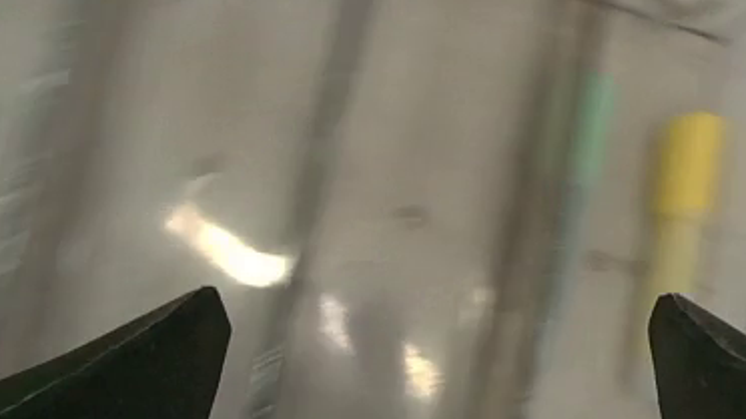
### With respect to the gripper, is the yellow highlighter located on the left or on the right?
right

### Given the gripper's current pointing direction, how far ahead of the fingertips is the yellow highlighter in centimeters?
13.2 cm

